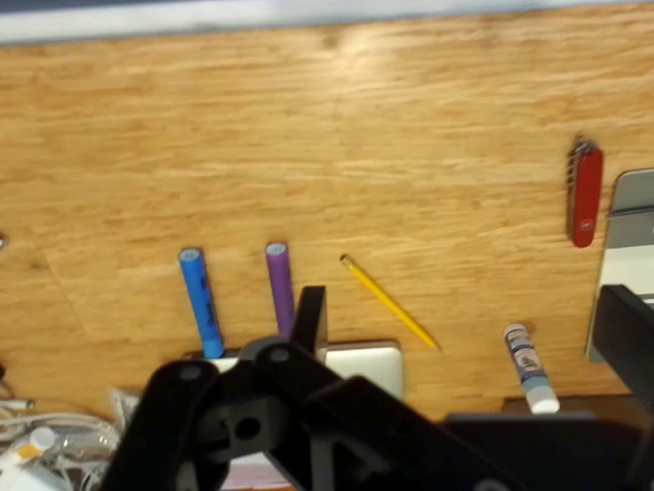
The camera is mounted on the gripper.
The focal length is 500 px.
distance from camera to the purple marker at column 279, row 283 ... 0.434 meters
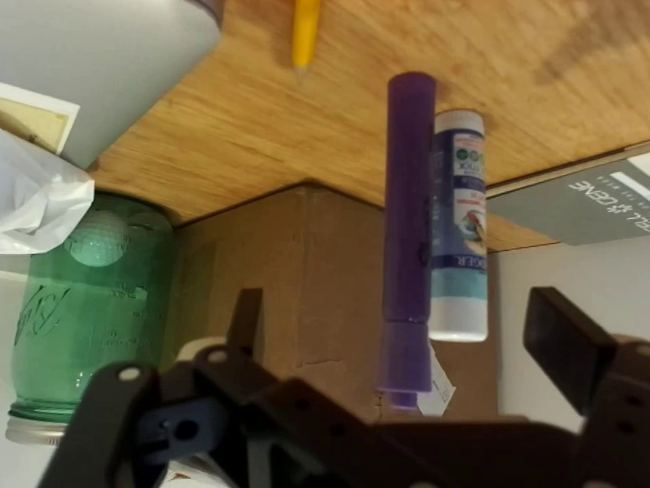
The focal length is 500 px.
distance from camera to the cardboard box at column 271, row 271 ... 0.294 meters
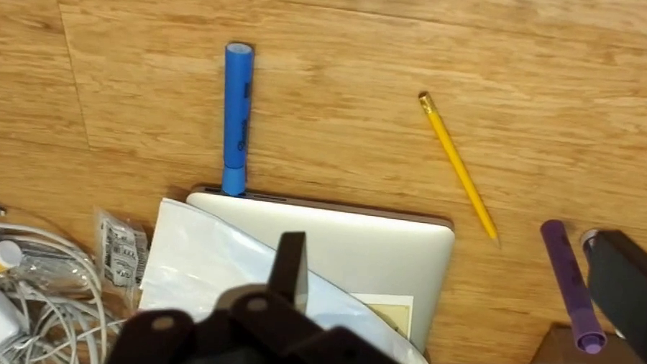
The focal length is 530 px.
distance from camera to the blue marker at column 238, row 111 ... 0.378 meters
